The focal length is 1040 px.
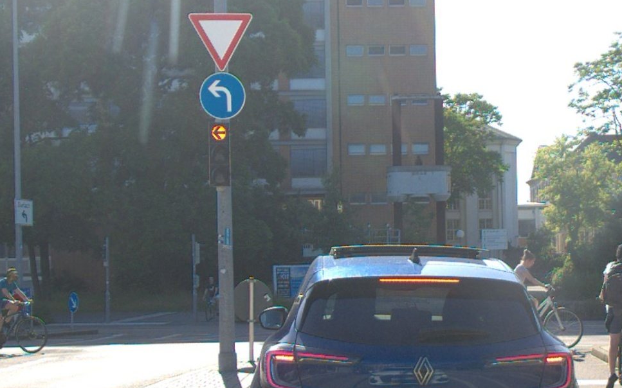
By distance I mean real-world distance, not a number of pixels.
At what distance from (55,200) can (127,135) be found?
5.14 m

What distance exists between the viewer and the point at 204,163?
6557 centimetres

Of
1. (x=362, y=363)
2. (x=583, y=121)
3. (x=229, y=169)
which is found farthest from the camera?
(x=583, y=121)

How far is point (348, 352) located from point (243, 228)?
161ft

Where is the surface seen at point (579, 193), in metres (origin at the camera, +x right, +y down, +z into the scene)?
(19.66, -0.09, 74.92)

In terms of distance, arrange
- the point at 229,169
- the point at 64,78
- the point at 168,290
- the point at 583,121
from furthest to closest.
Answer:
the point at 583,121 → the point at 168,290 → the point at 229,169 → the point at 64,78

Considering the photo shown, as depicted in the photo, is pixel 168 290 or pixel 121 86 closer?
pixel 121 86

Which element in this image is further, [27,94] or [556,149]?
[556,149]

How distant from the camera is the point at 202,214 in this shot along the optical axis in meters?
55.1

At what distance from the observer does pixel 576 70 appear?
2654 inches

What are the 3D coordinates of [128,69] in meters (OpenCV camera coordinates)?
(-8.88, -5.79, 52.43)

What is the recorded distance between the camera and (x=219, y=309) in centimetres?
4390

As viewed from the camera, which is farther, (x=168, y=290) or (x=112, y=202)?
(x=168, y=290)

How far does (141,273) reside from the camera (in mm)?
52439

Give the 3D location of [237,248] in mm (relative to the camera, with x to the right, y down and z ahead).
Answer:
(-3790, 2715, 53973)

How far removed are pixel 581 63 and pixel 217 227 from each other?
2849cm

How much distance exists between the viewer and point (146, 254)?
5220cm

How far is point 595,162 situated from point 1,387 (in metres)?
68.4

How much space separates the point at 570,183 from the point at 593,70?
32.3 feet

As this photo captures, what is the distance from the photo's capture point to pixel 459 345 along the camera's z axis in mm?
4827

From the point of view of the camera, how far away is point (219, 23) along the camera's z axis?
14.1 meters

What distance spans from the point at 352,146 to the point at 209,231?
28.1 metres

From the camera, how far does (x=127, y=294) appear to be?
2295 inches
